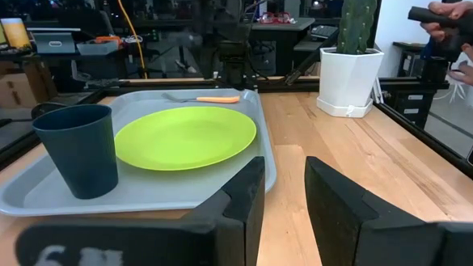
**Question:** relative position of the tray at 35,194 wrt fingertips in gripper coords
**Answer:** It's 30.7 cm left, 15.0 cm down and 19.2 cm forward.

**Question:** does the plate at 185,137 fall within 88 cm of gripper tips
Answer yes or no.
**Answer:** Yes

**Question:** Forward gap along the gripper's axis between gripper tips and the cup at 73,128?
**Answer:** 16.7 cm or so.

**Question:** L/R offset to the cup at 73,128 from the tips?
**Answer:** Best guess: 21.4 cm left.

